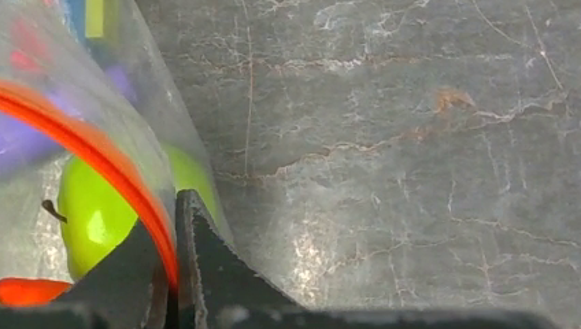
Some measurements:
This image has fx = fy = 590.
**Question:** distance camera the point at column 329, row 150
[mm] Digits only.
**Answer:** 329

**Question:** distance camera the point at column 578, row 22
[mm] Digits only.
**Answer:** 338

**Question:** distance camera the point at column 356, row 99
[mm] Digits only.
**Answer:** 331

